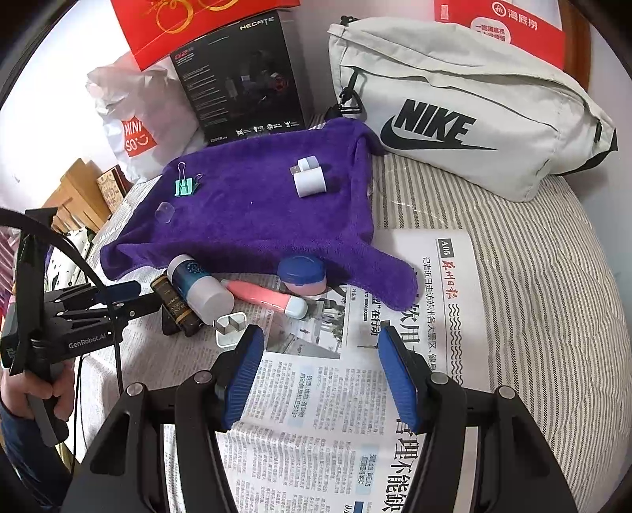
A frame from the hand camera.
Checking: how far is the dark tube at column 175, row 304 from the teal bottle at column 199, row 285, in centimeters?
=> about 4 cm
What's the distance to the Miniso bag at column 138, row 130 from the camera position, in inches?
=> about 11 in
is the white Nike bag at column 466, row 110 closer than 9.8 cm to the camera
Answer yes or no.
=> no
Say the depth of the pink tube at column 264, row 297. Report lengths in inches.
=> about 8 in
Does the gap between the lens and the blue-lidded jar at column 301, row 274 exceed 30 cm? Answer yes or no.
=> no
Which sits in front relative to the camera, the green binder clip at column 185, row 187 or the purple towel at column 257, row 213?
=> the purple towel
